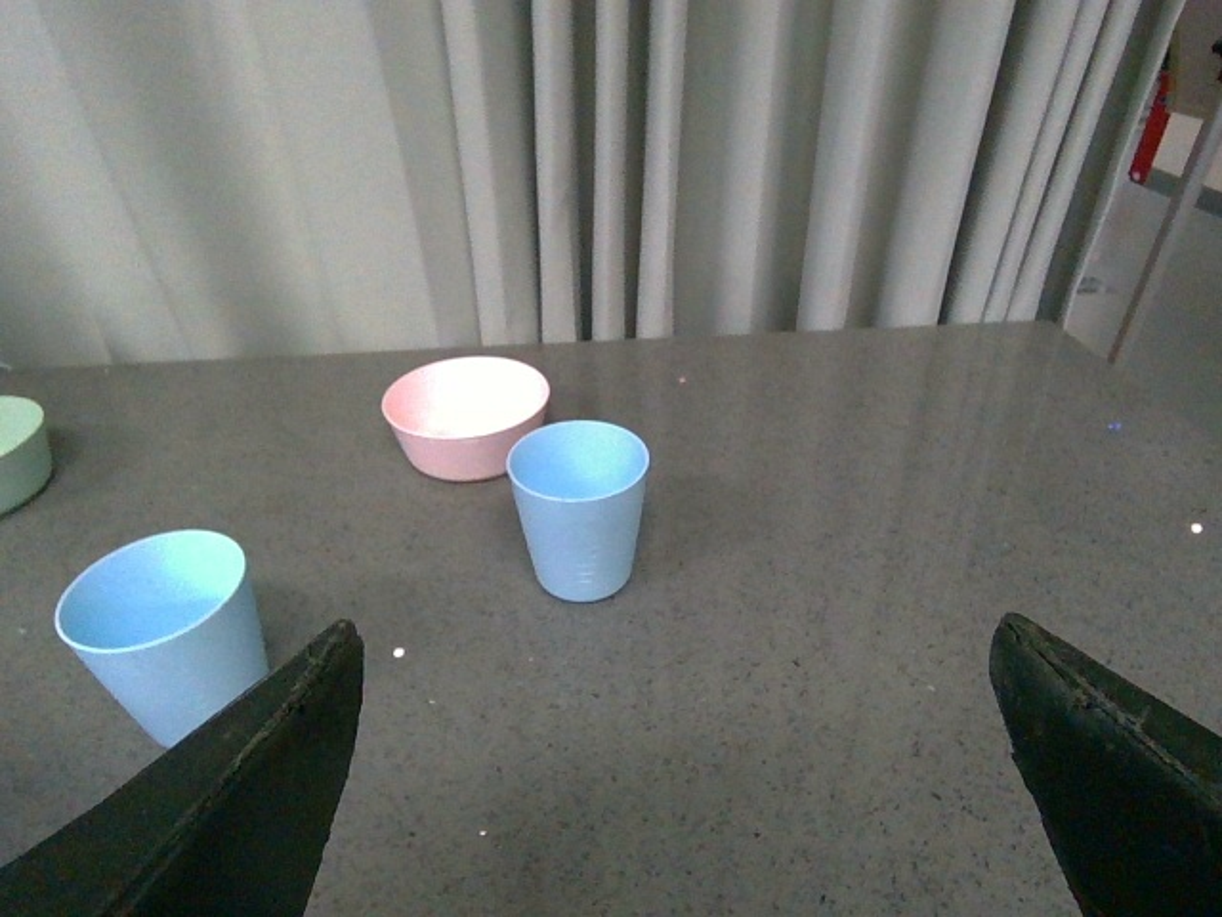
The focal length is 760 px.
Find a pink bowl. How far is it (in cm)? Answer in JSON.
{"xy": [455, 411], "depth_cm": 59.4}
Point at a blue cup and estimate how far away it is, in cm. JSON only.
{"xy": [575, 469], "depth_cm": 44.9}
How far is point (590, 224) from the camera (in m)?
0.68
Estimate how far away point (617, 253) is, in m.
0.68
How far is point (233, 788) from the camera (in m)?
0.07
